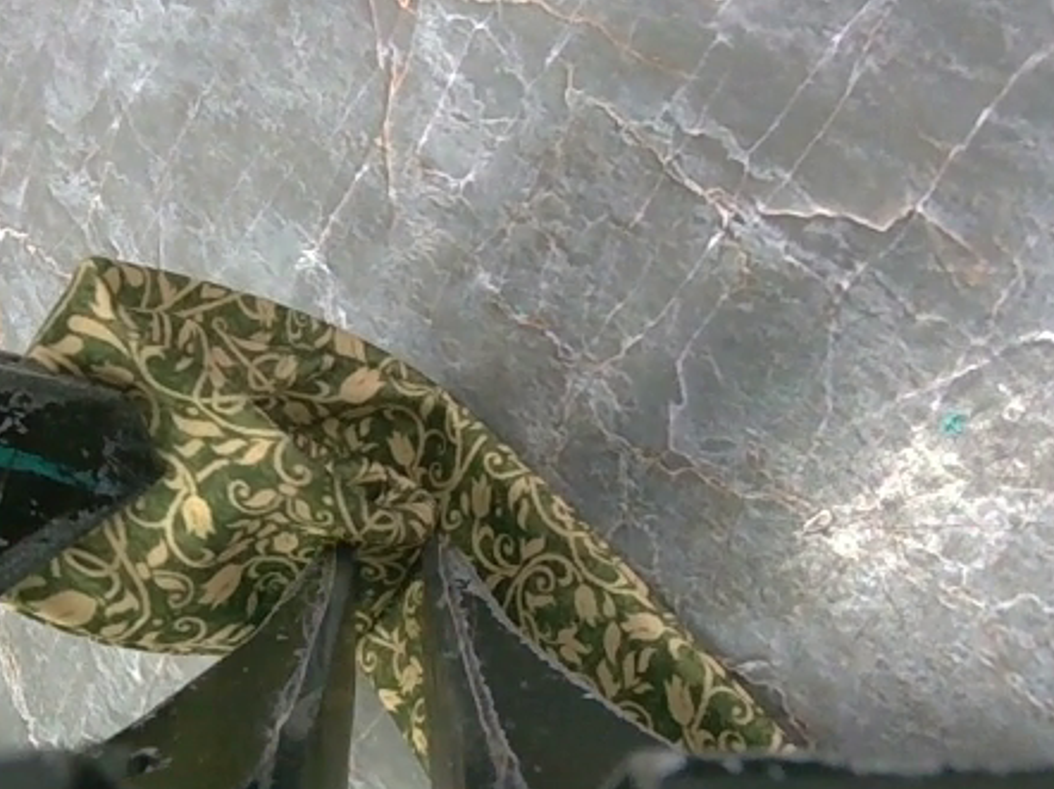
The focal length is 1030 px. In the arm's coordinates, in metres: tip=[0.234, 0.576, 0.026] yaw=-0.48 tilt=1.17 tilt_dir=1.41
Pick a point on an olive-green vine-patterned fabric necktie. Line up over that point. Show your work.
Olive-green vine-patterned fabric necktie: at (323, 449)
Going straight down, the gripper lands at: (386, 567)
Error right in the picture ≈ 0.002 m
Error up in the picture ≈ 0.015 m
Picture right, in the arm's axes = (cos(yaw), sin(yaw)) = (cos(-0.48), sin(-0.48)) = (0.887, -0.462)
Picture up, in the arm's axes = (-sin(yaw), cos(yaw)) = (0.462, 0.887)
Move = error right · picture right + error up · picture up = 0.002 · (0.887, -0.462) + 0.015 · (0.462, 0.887) = (0.009, 0.012) m
Target = tip + move = (0.234, 0.576) + (0.009, 0.012) = (0.243, 0.588) m
Length of the move = √(0.009² + 0.012²) = 0.015 m
Lined up before moving (within 0.02 m)? 0.015 < 0.02, so yes
